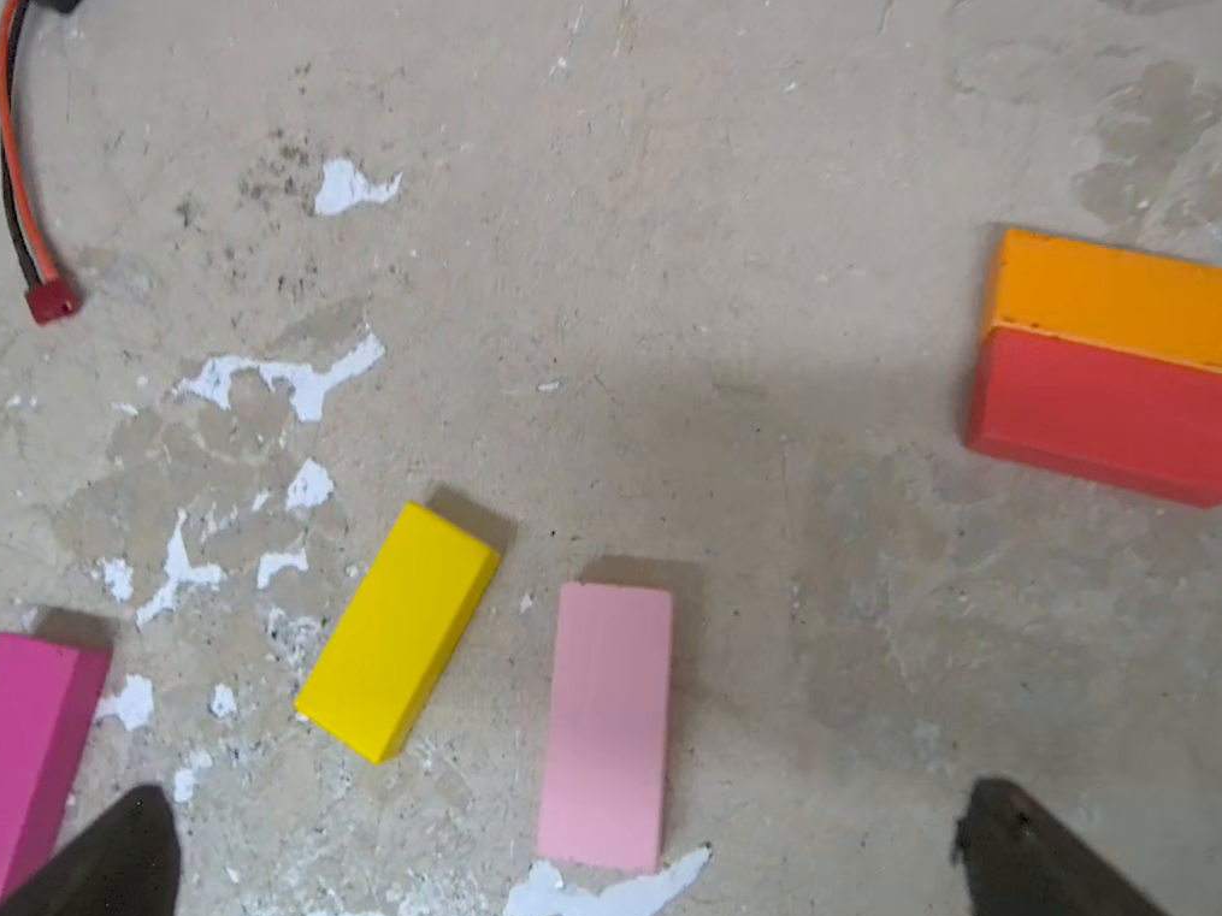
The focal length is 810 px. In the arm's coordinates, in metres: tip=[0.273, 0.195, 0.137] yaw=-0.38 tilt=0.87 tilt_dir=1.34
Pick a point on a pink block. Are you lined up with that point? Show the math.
Pink block: at (611, 657)
Spot straight below the gripper: (634, 779)
Error right in the picture ~ -0.004 m
Error up in the picture ~ 0.026 m
Picture right, in the arm's axes = (cos(yaw), sin(yaw)) = (cos(-0.38), sin(-0.38)) = (0.929, -0.371)
Picture up, in the arm's axes = (-sin(yaw), cos(yaw)) = (0.371, 0.929)
Move = error right * picture right + error up * picture up = -0.004 * (0.929, -0.371) + 0.026 * (0.371, 0.929) = (0.006, 0.026) m
Goal = tip + move = (0.273, 0.195) + (0.006, 0.026) = (0.279, 0.221) m
Length of the move = sqrt(0.006**2 + 0.026**2) = 0.027 m
Lined up (within 0.02 m)? 0.027 >= 0.02, so no
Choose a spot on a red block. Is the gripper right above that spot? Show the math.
Red block: at (1109, 417)
Spot straight below the gripper: (634, 779)
Error right in the picture ~ 0.124 m
Error up in the picture ~ 0.078 m
Picture right, in the arm's axes = (cos(yaw), sin(yaw)) = (cos(-0.38), sin(-0.38)) = (0.929, -0.371)
Picture up, in the arm's axes = (-sin(yaw), cos(yaw)) = (0.371, 0.929)
Move = error right * picture right + error up * picture up = 0.124 * (0.929, -0.371) + 0.078 * (0.371, 0.929) = (0.144, 0.026) m
Goal = tip + move = (0.273, 0.195) + (0.144, 0.026) = (0.417, 0.221) m
Length of the move = sqrt(0.144**2 + 0.026**2) = 0.146 m
Lined up (within 0.02 m)? 0.146 >= 0.02, so no
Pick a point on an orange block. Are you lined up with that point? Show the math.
Orange block: at (1076, 291)
Spot straight below the gripper: (634, 779)
Error right in the picture ~ 0.124 m
Error up in the picture ~ 0.111 m
Picture right, in the arm's axes = (cos(yaw), sin(yaw)) = (cos(-0.38), sin(-0.38)) = (0.929, -0.371)
Picture up, in the arm's axes = (-sin(yaw), cos(yaw)) = (0.371, 0.929)
Move = error right * picture right + error up * picture up = 0.124 * (0.929, -0.371) + 0.111 * (0.371, 0.929) = (0.156, 0.057) m
Goal = tip + move = (0.273, 0.195) + (0.156, 0.057) = (0.429, 0.252) m
Length of the move = sqrt(0.156**2 + 0.057**2) = 0.166 m
Lined up (within 0.02 m)? 0.166 >= 0.02, so no
